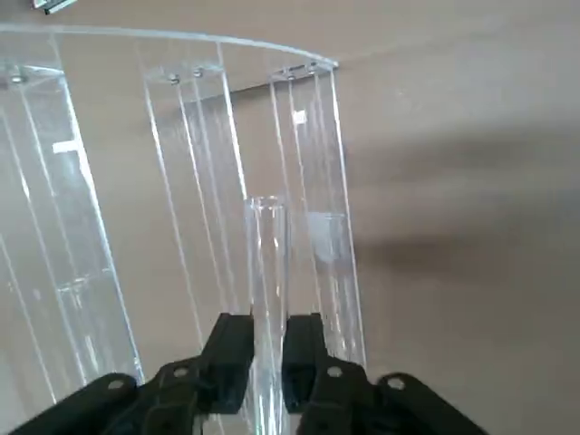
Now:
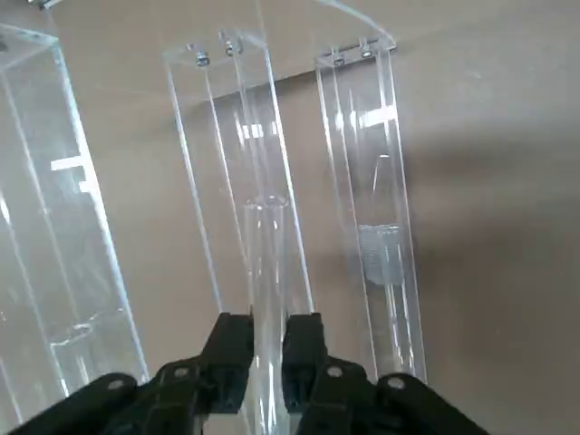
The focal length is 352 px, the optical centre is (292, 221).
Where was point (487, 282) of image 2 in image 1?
[412, 264]
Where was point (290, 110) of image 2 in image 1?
[250, 115]
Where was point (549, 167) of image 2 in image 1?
[457, 168]
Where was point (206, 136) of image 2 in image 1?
[179, 136]
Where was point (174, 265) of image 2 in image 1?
[153, 250]
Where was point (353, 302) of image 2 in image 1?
[306, 281]
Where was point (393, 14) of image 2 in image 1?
[333, 37]
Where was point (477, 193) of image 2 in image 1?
[402, 189]
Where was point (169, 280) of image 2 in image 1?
[149, 263]
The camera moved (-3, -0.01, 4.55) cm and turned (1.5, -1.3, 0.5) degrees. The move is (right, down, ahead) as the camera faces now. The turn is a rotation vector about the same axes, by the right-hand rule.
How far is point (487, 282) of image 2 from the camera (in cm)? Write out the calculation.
Same point in image 1: (412, 264)
Lens distortion: small
Corrected for the turn = (412, 264) rotated by (-1.5, 1.3, -0.5) degrees = (422, 273)
Parallax in x = 422 - 487 = -65 px
Pixels from centre = 422 - 292 = 130 px
Depth = (focal length * move right - pixels from centre * move ahead) / parallax = (352 * (-3) - 130 * 4.55) / (-65) = (-1056 - 591.5) / (-65) = -1647.5 / (-65) = 25.3 cm
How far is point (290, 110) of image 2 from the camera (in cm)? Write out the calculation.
Same point in image 1: (250, 115)
Lens distortion: small
Corrected for the turn = (250, 115) rotated by (-1.5, 1.3, -0.5) degrees = (257, 126)
Parallax in x = 257 - 290 = -33 px
Pixels from centre = 257 - 292 = -35 px
Depth = (focal length * move right - pixels from centre * move ahead) / parallax = (352 * (-3) - (-35) * 4.55) / (-33) = (-1056 - (-159.25)) / (-33) = -896.75 / (-33) = 27.2 cm
